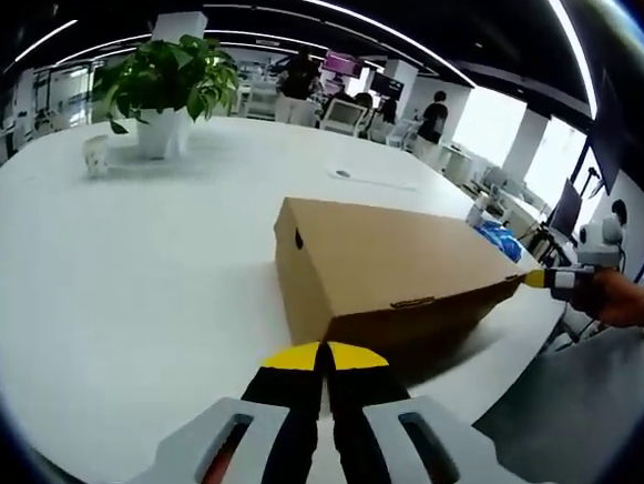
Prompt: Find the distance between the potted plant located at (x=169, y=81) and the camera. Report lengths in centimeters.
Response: 29.7 cm

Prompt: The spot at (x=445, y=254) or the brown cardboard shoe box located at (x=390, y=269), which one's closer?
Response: The brown cardboard shoe box located at (x=390, y=269)

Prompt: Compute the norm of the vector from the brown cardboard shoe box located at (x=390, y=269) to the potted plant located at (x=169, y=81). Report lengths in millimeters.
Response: 495 mm

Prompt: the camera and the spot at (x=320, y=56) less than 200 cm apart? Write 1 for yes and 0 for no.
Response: 0

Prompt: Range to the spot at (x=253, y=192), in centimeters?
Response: 41.2 cm

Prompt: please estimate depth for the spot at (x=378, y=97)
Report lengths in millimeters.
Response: 3414 mm

